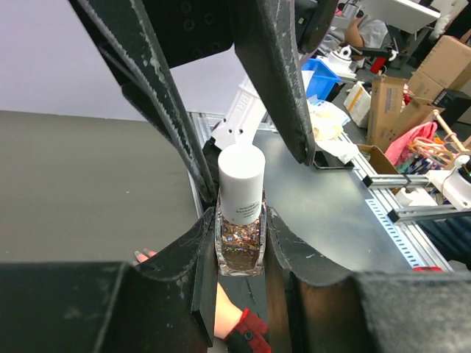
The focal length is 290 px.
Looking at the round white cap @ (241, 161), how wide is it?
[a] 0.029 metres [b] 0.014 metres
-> b
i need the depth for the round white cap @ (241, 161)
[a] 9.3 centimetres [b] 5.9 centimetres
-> a
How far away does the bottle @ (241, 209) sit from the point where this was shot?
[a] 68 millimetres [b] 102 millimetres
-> b
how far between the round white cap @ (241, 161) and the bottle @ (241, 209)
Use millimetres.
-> 19 millimetres.
